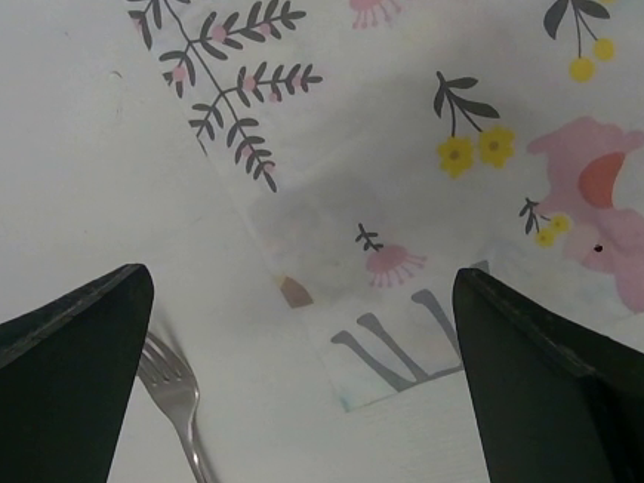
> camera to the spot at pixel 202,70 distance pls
About 22.4 cm
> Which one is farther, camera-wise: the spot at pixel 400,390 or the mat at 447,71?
The spot at pixel 400,390
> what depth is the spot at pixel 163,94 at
About 23.1 cm
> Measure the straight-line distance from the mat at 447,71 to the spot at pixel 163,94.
About 11.2 cm
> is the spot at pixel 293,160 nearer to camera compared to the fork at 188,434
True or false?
True
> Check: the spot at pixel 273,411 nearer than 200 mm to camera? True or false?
False
